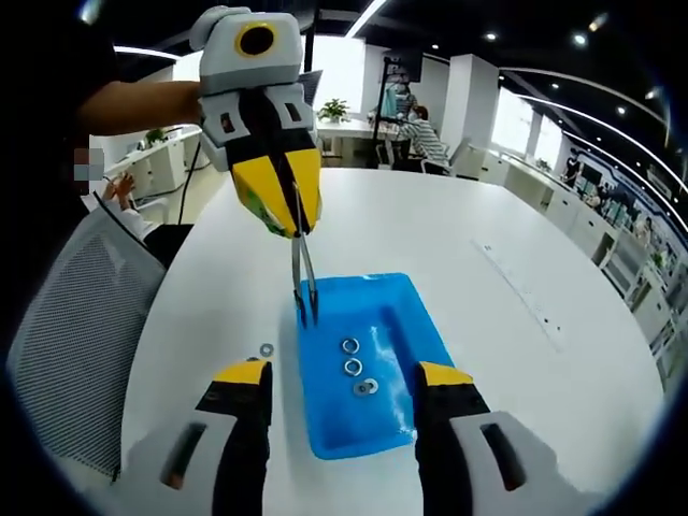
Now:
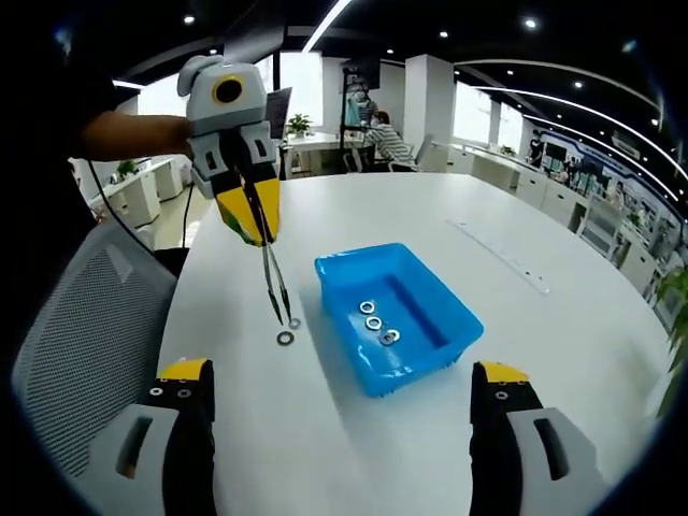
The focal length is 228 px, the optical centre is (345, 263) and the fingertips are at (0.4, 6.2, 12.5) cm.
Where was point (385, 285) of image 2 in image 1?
[379, 319]
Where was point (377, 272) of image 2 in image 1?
[374, 302]
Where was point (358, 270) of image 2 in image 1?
[352, 298]
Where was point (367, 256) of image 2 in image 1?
[365, 284]
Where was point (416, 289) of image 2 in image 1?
[411, 332]
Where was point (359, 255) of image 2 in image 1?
[356, 282]
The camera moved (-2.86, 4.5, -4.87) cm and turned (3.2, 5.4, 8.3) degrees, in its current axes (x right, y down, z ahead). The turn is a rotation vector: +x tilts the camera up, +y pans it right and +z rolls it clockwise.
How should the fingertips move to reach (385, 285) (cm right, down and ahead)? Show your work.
Match in image 1: (379, 319)
Lens distortion: small
Corrected for the turn = (379, 319) rotated by (-3.2, -5.4, -8.3) degrees = (366, 328)
Parallax in y = 328 - 285 = 43 px
Pixels from centre = 328 - 263 = 65 px
Depth = (focal length * move down - pixels from centre * move ahead) / parallax = (228 * 4.5 - 65 * (-4.87)) / 43 = (1026 - (-316.55)) / 43 = 1342.55 / 43 = 31.2 cm
Right of the camera = (x - centre x) * depth / focal length = (385 - 345) * 31.2 / 228 = 5.5 cm
Down from the camera = (y - centre y) * depth / focal length = (285 - 263) * 31.2 / 228 = 3.0 cm
Offset = (right, down, depth) - fingertips = (5.5, 3.0, 31.2) - (0.4, 6.2, 12.5) = (5.1, -3.2, 18.7) cm
Is that point where the fingertips would close? no
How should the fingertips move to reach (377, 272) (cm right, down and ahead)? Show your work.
Match in image 1: (374, 302)
Lens distortion: small
Corrected for the turn = (374, 302) rotated by (-3.2, -5.4, -8.3) degrees = (359, 312)
Parallax in y = 312 - 272 = 40 px
Pixels from centre = 312 - 263 = 49 px
Depth = (focal length * move down - pixels from centre * move ahead) / parallax = (228 * 4.5 - 49 * (-4.87)) / 40 = (1026 - (-238.63)) / 40 = 1264.63 / 40 = 31.6 cm
Right of the camera = (x - centre x) * depth / focal length = (377 - 345) * 31.6 / 228 = 4.4 cm
Down from the camera = (y - centre y) * depth / focal length = (272 - 263) * 31.6 / 228 = 1.2 cm
Offset = (right, down, depth) - fingertips = (4.4, 1.2, 31.6) - (0.4, 6.2, 12.5) = (4.0, -5.0, 19.1) cm
Is that point where the fingertips would close? no
